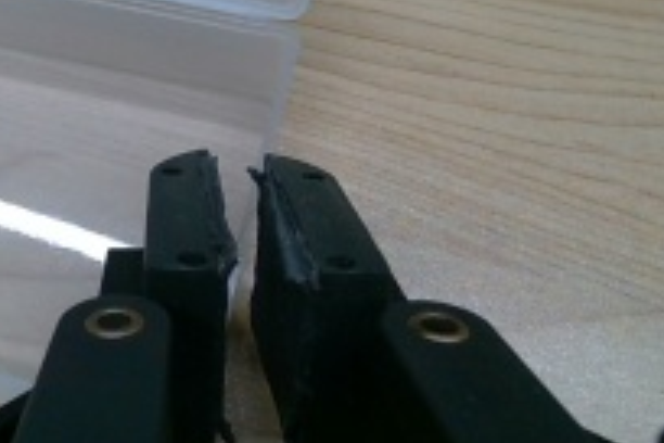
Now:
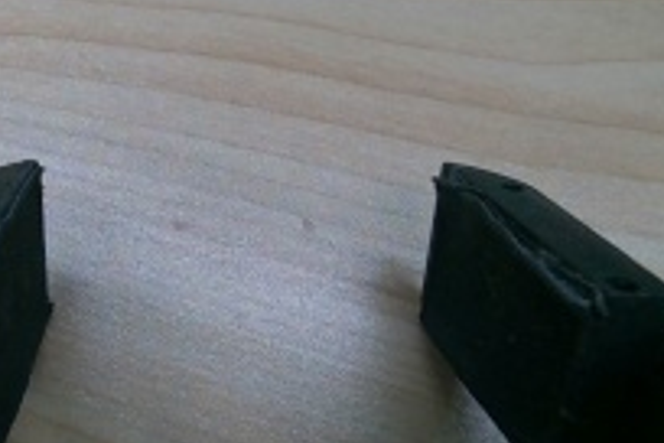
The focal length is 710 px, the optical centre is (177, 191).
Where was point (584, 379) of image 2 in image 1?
on the gripper
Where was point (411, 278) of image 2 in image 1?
moved
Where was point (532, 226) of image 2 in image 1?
on the gripper
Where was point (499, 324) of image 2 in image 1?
on the gripper
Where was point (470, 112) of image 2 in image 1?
out of view
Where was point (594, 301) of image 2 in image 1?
on the gripper
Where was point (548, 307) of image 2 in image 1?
on the gripper
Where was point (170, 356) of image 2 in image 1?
out of view
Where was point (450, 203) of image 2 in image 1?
on the gripper
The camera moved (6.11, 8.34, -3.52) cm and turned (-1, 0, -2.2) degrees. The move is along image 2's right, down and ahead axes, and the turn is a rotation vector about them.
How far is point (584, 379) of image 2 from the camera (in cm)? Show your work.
Match in image 1: it moves with the camera, so can't triangulate
Depth by eye: about 6.7 cm
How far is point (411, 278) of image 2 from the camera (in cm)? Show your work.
Match in image 1: it moved, so can't triangulate
Depth by eye: about 11.1 cm
